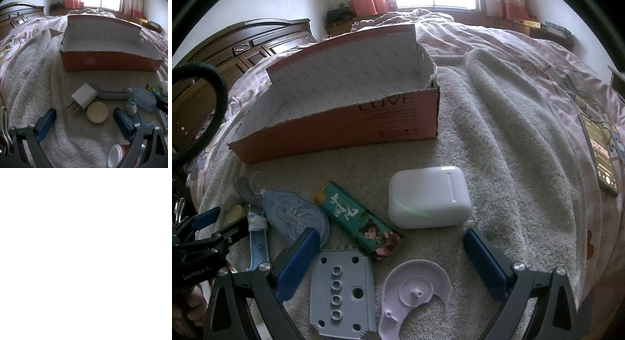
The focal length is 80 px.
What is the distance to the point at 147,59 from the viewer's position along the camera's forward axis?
0.449ft

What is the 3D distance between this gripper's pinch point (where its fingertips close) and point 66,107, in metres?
0.032

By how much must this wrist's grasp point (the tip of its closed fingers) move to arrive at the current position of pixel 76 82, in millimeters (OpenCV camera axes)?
(-15, -43, 17)

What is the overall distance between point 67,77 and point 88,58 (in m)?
0.054

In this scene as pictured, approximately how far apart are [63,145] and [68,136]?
1.7 centimetres

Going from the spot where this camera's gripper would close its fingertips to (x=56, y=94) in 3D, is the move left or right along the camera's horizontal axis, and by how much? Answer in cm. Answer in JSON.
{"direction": "left", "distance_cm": 4.7}

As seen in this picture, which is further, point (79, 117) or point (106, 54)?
point (106, 54)

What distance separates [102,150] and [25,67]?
0.754 ft

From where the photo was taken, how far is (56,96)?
0.125 m

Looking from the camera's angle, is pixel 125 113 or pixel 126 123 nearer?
pixel 126 123

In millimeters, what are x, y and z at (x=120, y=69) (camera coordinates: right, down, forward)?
(85, -34, 167)

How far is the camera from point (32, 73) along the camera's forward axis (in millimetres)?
137

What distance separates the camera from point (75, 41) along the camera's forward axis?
23.7 centimetres

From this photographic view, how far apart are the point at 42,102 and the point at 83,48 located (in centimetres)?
17.6

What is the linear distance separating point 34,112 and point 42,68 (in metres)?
0.088

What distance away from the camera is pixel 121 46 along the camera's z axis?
0.766 feet

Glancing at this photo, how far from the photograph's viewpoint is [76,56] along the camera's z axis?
13.5 cm

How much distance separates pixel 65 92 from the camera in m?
0.133

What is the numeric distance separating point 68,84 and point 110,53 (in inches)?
3.76

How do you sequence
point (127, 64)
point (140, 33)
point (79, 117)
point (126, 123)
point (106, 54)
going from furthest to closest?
point (140, 33)
point (127, 64)
point (106, 54)
point (79, 117)
point (126, 123)

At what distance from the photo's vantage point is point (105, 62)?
149mm

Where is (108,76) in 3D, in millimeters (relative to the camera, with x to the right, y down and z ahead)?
(49, -16, 156)

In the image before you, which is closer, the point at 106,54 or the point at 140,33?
the point at 106,54

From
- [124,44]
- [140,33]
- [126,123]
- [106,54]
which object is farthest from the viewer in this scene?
[140,33]

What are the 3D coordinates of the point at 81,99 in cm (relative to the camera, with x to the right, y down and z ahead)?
(-0.3, 2.1, 10.3)

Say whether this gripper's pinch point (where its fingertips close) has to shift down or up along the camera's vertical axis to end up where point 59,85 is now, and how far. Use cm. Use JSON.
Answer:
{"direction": "up", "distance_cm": 3.8}

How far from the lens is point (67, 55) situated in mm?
131
